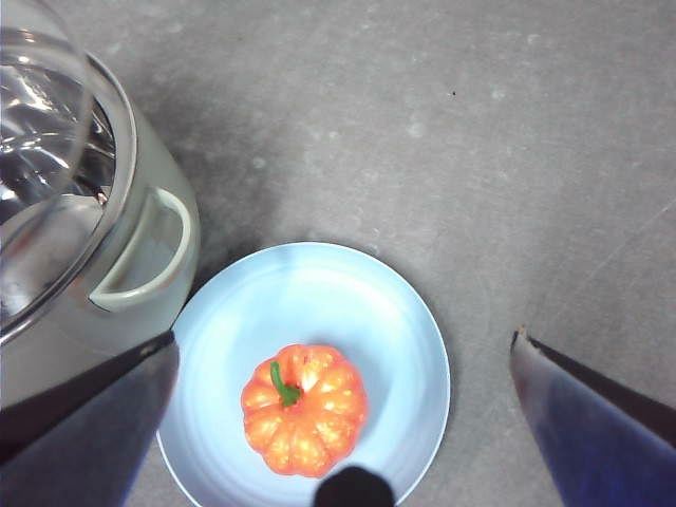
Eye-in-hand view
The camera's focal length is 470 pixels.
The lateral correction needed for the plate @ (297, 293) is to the left.
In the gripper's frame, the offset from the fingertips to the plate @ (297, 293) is 3.8 cm to the left, 9.1 cm down and 21.8 cm forward.
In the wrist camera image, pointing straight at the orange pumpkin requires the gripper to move down.
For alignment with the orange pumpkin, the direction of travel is left.
